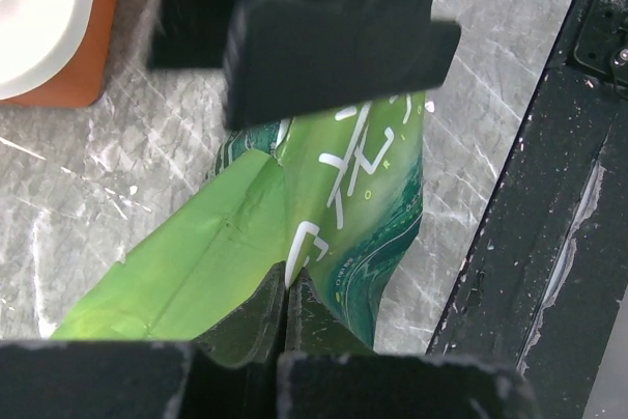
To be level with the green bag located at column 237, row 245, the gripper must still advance 2.5 centimetres.
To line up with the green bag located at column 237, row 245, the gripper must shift left.
